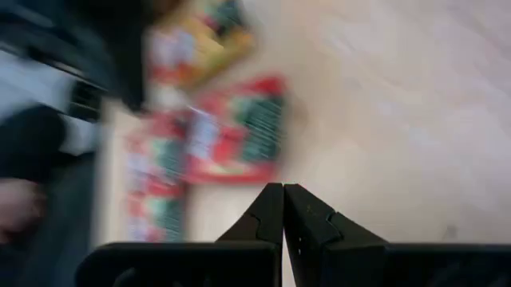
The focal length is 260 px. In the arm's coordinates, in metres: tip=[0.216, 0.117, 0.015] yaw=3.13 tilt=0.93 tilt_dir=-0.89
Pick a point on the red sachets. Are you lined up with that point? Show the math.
Red sachets: pixel (235, 135)
Where the gripper would land if lowered straight down: (310, 194)
Error right in the picture ~ -0.045 m
Error up in the picture ~ 0.039 m
Picture right, in the arm's axes = (cos(yaw), sin(yaw)) = (cos(3.13), sin(3.13)) = (-1.000, 0.012)
Picture up, in the arm's axes = (-sin(yaw), cos(yaw)) = (-0.012, -1.000)
Move = error right * picture right + error up * picture up = -0.045 * (-1.000, 0.012) + 0.039 * (-0.012, -1.000) = (0.045, -0.040) m
Target = tip + move = (0.216, 0.117) + (0.045, -0.040) = (0.261, 0.077) m
Distance to move = sqrt(0.045**2 + (-0.040)**2) = 0.060 m
Lined up (within 0.02 m)? 0.060 >= 0.02, so no
